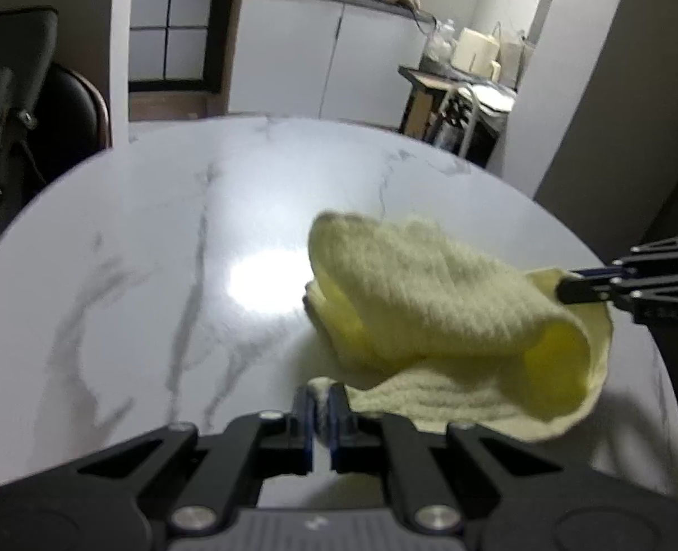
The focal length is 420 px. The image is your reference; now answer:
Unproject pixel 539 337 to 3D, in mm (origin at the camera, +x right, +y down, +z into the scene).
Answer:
(109, 32, 204)

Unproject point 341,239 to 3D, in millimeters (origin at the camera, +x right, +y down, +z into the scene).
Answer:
(1, -19, 219)

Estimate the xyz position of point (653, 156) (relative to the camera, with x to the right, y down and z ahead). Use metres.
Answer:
(1.200, -0.468, 1.192)

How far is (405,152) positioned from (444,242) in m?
0.274

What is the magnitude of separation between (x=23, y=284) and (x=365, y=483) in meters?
0.236

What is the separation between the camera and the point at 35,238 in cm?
23.9

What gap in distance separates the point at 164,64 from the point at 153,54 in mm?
93

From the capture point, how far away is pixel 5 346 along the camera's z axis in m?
0.174

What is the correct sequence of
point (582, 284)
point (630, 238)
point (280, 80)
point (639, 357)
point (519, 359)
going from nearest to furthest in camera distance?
point (519, 359) → point (582, 284) → point (639, 357) → point (630, 238) → point (280, 80)

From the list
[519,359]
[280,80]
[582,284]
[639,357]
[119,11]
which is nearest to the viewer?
[519,359]

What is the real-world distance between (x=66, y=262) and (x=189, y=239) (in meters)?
0.088

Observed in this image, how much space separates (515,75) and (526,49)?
19.5 centimetres

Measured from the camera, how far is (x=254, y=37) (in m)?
1.718

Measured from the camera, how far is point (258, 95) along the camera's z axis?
1942 mm

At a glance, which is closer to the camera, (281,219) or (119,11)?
(281,219)

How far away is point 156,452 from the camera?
0.250ft

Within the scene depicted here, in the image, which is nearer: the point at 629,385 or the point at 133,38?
the point at 629,385

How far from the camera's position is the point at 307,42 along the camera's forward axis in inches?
71.08

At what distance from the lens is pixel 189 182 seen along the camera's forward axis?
1.074ft

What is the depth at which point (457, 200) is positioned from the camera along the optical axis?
1.360ft

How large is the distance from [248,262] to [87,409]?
142 mm

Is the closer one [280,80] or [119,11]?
[119,11]

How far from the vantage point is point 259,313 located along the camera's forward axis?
0.240 meters
